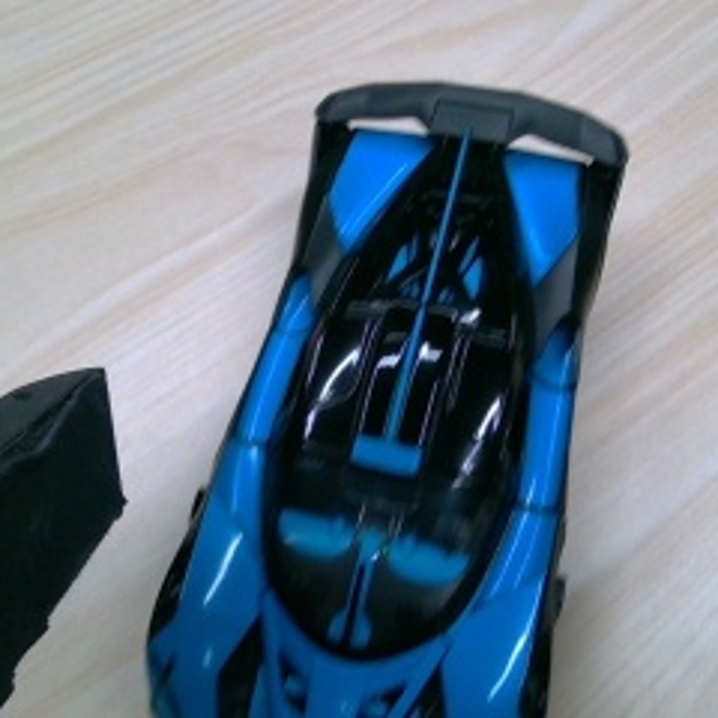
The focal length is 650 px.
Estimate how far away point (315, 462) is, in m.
0.118
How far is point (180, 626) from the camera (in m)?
0.109
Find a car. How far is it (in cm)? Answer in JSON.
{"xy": [360, 596], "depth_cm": 10.8}
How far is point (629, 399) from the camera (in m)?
0.149
